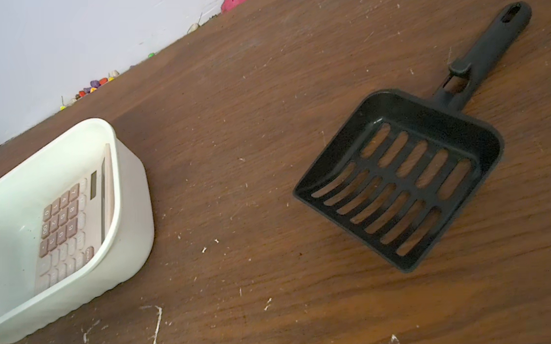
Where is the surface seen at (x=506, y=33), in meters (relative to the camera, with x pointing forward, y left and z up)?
(0.274, -0.173, 0.096)

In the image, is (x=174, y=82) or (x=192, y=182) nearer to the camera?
(x=192, y=182)

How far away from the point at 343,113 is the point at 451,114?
0.089 m

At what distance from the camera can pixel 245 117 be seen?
0.352m

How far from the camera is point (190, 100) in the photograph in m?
0.393

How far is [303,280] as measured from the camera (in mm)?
254

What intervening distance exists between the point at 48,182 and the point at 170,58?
21.3cm

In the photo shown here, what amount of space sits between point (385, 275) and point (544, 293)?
0.285 ft

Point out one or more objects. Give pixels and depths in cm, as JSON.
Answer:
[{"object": "black slotted scoop", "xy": [403, 178], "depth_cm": 26.0}, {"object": "white storage box", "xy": [100, 290], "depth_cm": 29.2}]

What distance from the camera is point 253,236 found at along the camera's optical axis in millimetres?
286

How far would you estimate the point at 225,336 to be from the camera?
0.254 meters

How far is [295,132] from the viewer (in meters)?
0.320

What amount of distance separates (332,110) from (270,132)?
61 mm

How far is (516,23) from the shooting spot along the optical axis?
0.276m

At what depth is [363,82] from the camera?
0.319 metres

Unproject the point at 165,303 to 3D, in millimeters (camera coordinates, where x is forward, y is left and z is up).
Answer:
(285, 102, -112)

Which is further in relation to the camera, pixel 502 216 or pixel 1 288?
pixel 1 288

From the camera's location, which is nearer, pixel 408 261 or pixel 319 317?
pixel 408 261
